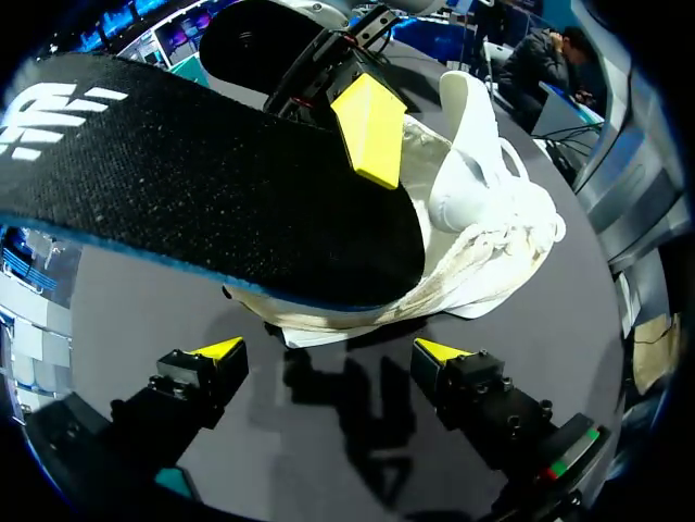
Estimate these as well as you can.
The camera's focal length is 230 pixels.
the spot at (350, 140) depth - 70mm
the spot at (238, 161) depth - 51mm
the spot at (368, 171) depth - 68mm
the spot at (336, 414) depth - 153mm
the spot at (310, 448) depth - 141mm
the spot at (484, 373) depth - 63mm
